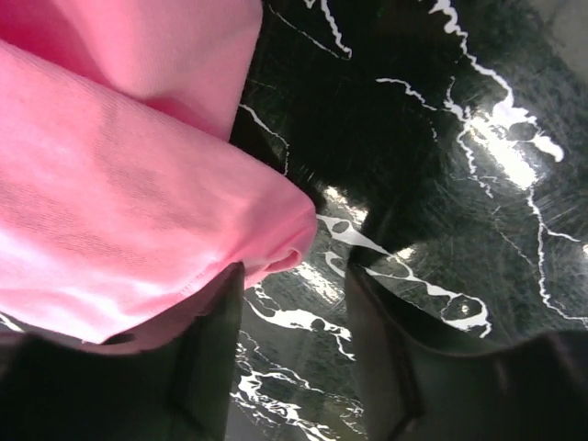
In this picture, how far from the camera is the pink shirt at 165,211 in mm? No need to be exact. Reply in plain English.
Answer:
Maybe 122 mm.
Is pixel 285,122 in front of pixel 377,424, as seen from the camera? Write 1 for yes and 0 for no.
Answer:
0
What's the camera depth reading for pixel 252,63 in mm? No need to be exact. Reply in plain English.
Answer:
It's 113 mm away.
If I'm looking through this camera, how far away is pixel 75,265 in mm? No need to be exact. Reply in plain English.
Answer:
It's roughly 118 mm from the lens.
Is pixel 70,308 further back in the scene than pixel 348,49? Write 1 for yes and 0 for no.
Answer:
1
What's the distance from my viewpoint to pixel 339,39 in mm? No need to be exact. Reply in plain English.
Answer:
103 mm from the camera.
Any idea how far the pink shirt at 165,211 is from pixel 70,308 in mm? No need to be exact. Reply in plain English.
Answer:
Approximately 74 mm.
